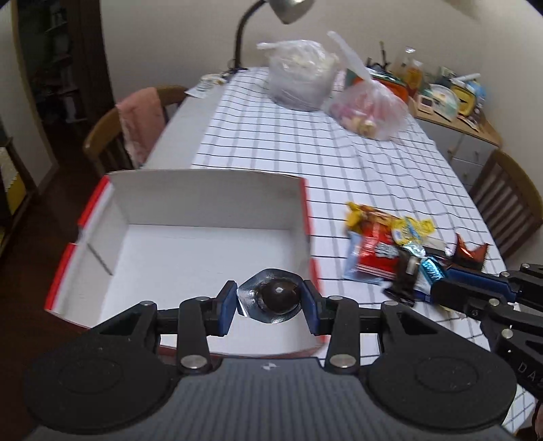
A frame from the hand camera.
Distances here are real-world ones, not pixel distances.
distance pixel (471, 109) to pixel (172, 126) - 1.272 meters
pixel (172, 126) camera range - 0.585 meters
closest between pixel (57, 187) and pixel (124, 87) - pixel (124, 87)
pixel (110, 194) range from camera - 0.304 meters
